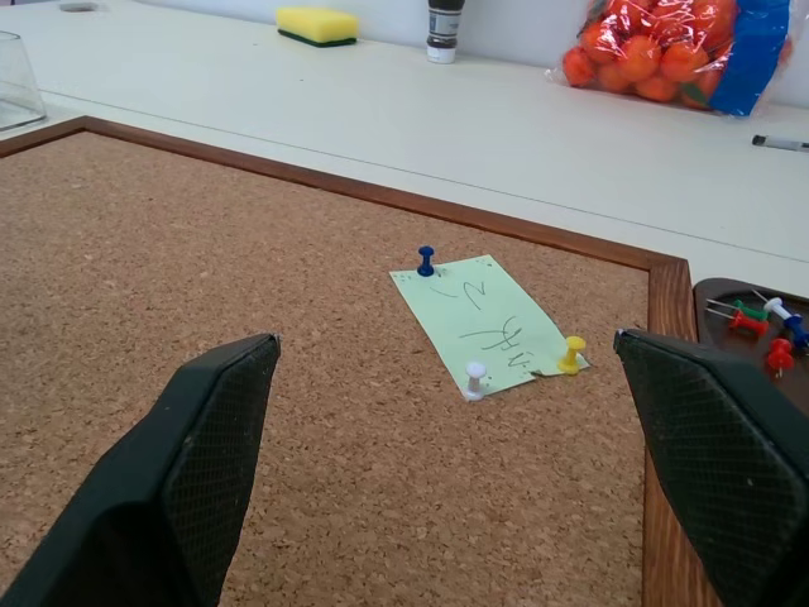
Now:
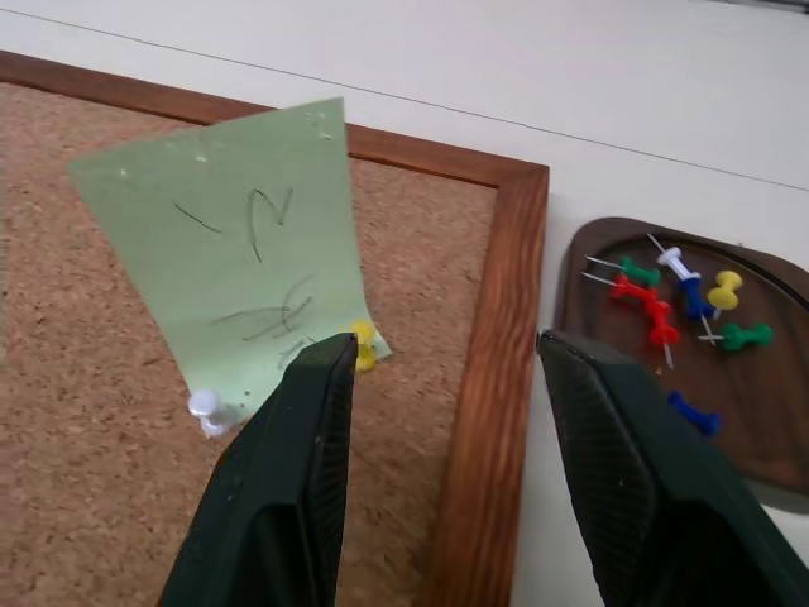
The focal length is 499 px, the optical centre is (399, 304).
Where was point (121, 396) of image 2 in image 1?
[402, 369]
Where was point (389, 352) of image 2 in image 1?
[588, 365]
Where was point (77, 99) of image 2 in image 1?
[330, 192]
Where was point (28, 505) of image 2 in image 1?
[356, 422]
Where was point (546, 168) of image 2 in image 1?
[685, 261]
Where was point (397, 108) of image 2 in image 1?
[553, 216]
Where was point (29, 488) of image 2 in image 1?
[354, 413]
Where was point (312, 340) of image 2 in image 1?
[530, 353]
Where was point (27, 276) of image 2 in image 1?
[323, 292]
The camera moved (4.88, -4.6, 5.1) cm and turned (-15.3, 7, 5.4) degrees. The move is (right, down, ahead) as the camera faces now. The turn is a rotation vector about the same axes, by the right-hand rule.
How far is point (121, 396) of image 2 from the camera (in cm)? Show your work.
In image 1: (402, 369)
Lens distortion: small
Without the rotation = (402, 369) rotated by (15.3, -7, -5.4) degrees = (340, 237)
Disparity in x = 340 - 121 = 219 px
Pixels from centre = 340 - 399 = -59 px
Depth = (focal length * move right - pixels from centre * move ahead) / disparity = (499 * 4.88 - (-59) * 5.1) / 219 = (2435.12 - (-300.9)) / 219 = 2736.02 / 219 = 12.5 cm
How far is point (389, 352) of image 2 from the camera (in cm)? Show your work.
In image 1: (588, 365)
Lens distortion: small
Without the rotation = (588, 365) rotated by (15.3, -7, -5.4) degrees = (520, 216)
Disparity in y = 216 - 352 = -136 px
Pixels from centre = 216 - 304 = -88 px
Depth = (focal length * move down - pixels from centre * move ahead) / disparity = (499 * (-4.6) - (-88) * 5.1) / (-136) = (-2295.4 - (-448.8)) / (-136) = -1846.6 / (-136) = 13.6 cm
